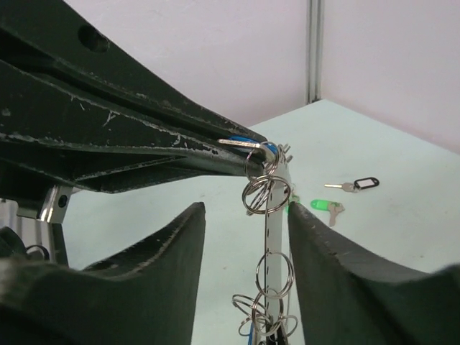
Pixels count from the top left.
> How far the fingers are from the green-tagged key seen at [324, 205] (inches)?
15.4
